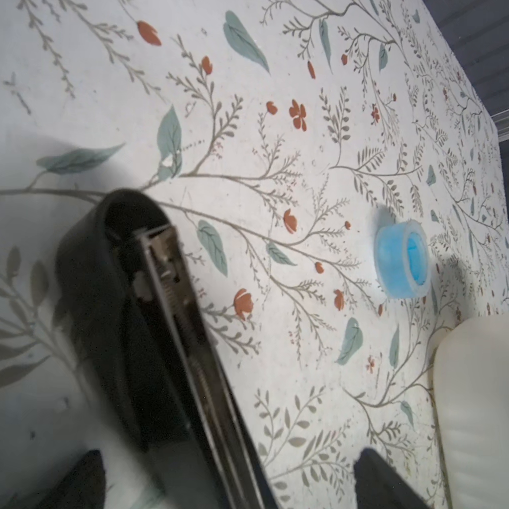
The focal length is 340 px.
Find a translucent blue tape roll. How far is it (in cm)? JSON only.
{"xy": [399, 241], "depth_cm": 22.2}
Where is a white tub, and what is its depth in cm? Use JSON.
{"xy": [498, 377], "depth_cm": 23.1}
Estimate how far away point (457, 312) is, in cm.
34.0
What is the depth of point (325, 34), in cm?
21.9
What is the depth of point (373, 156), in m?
0.249
